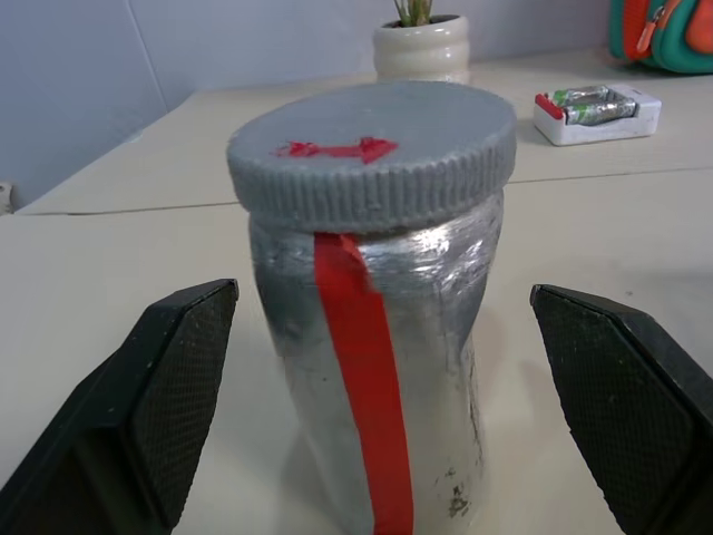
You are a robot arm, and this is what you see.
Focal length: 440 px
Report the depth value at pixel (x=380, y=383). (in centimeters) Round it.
Approximately 8 centimeters.
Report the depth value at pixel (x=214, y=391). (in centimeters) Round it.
Approximately 9 centimeters.
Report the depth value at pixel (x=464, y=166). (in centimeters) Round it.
Approximately 6 centimeters.
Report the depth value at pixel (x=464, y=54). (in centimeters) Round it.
Approximately 45 centimeters.
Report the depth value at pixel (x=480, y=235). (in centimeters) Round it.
Approximately 8 centimeters.
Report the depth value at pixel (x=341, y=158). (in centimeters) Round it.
Approximately 7 centimeters.
